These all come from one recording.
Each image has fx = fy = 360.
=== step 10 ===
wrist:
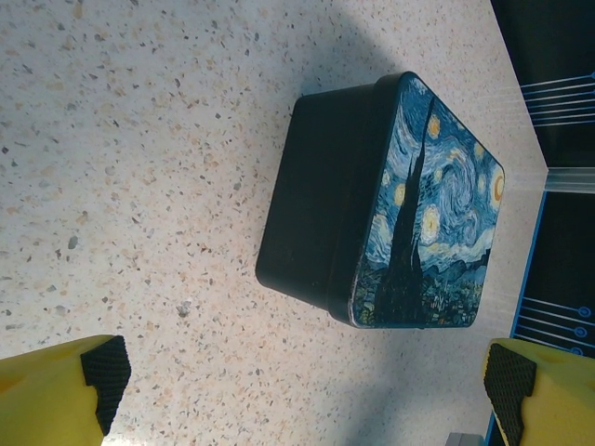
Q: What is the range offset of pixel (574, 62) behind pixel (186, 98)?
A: 31.3 centimetres more distance.
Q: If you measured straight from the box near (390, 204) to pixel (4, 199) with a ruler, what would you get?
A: roughly 16.1 centimetres
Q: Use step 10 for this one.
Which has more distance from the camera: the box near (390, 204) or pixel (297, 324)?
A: Farther: pixel (297, 324)
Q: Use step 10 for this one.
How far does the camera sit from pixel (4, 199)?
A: Depth: 13.2 centimetres.
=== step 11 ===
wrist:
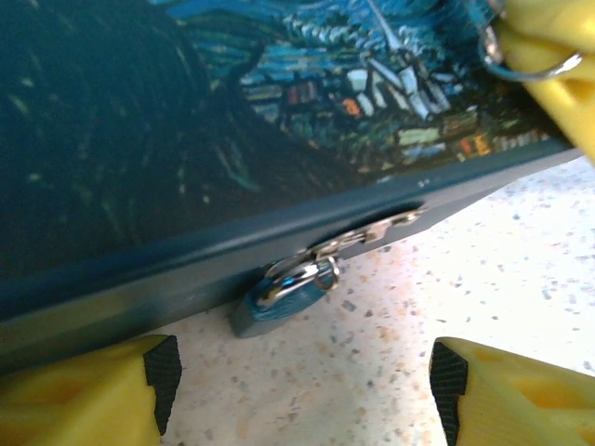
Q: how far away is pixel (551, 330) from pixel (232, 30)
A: 17.1 centimetres
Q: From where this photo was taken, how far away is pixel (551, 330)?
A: Maybe 15.2 centimetres.
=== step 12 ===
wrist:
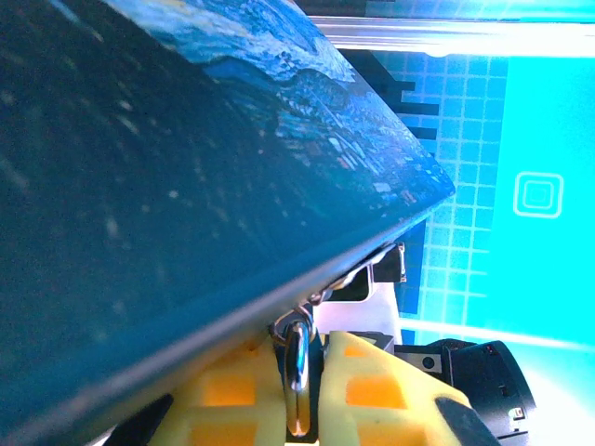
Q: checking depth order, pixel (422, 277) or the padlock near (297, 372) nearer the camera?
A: I'd say the padlock near (297, 372).
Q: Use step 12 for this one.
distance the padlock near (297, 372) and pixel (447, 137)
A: 64.2 centimetres or so.
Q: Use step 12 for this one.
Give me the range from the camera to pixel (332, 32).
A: About 63.4 centimetres from the camera.
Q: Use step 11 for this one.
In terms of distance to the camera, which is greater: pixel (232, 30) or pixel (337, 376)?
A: Pixel (337, 376), it's more distant.
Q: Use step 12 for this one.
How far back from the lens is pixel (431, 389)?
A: Somewhere near 6.3 centimetres.
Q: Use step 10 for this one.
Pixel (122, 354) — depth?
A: 9.2 centimetres from the camera.
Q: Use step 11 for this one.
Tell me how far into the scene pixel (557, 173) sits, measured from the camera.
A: The depth is 19.7 centimetres.
